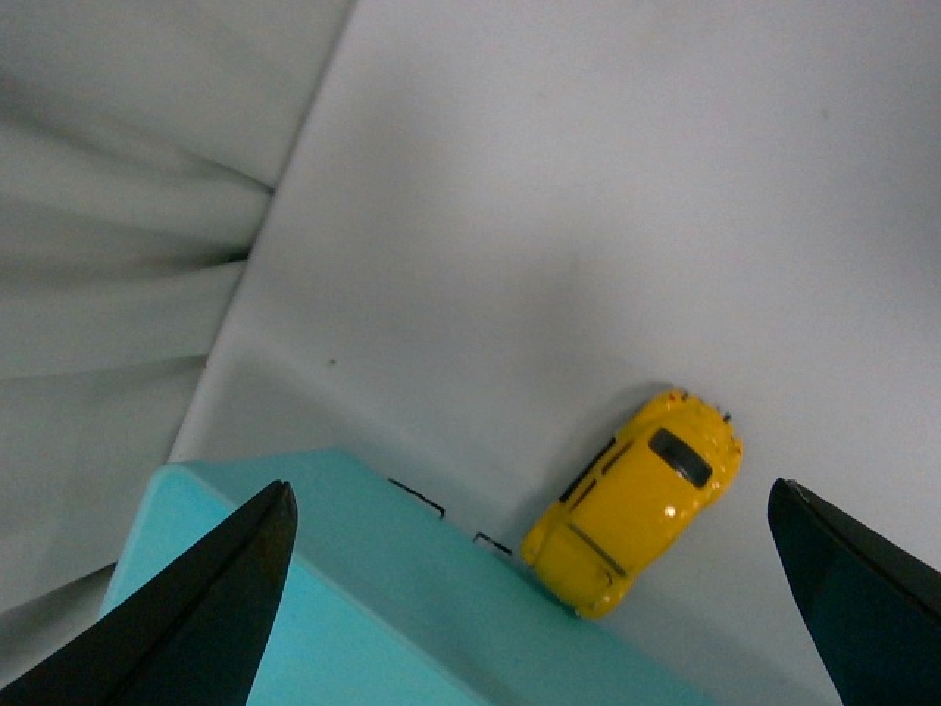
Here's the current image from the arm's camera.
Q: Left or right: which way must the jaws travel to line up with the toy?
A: right
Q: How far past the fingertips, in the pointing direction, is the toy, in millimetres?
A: 90
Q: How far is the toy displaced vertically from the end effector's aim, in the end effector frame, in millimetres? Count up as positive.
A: -90
